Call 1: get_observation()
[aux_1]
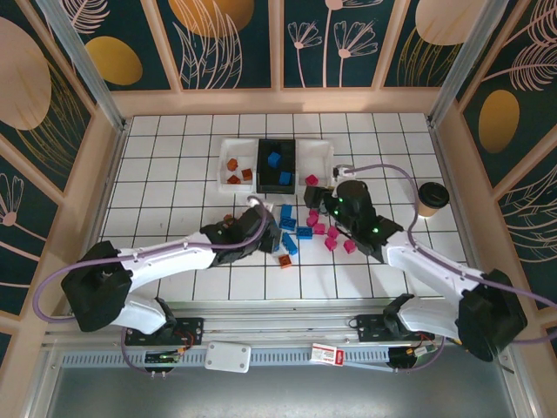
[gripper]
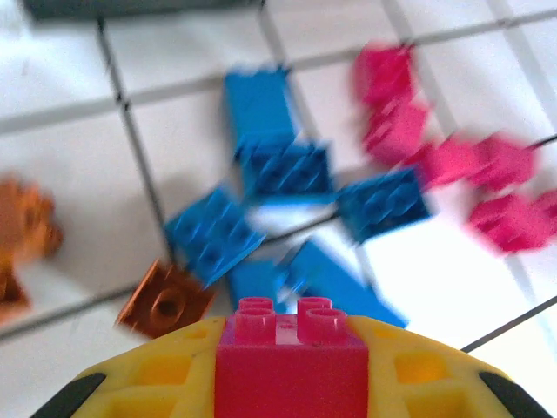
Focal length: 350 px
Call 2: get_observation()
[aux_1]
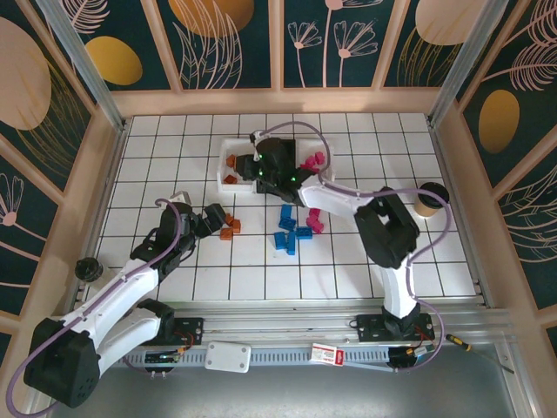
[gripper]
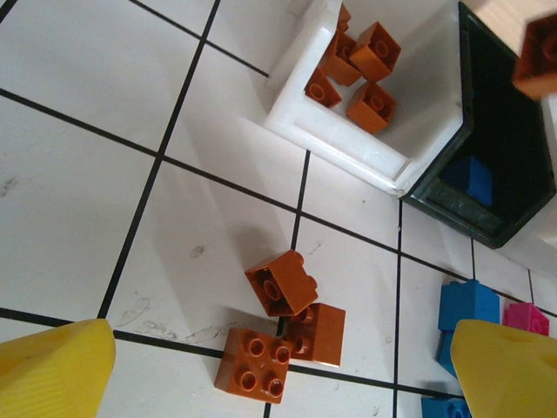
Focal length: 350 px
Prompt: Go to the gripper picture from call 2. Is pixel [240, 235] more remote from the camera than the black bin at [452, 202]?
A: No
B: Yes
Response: A

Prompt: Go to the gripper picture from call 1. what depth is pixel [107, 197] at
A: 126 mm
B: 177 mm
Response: B

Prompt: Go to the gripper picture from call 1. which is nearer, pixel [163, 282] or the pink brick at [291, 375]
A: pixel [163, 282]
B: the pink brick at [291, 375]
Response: B

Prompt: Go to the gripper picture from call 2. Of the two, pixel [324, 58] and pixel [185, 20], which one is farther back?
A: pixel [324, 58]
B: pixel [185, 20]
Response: A

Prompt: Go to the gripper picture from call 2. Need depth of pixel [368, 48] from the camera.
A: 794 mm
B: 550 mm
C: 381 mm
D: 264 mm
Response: D

